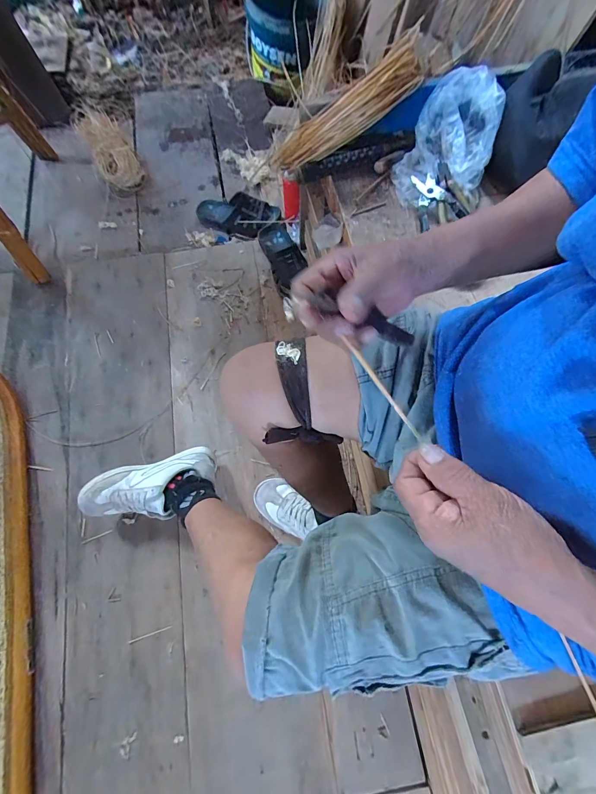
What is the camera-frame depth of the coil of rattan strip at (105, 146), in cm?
102.6
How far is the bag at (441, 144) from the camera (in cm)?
57.9
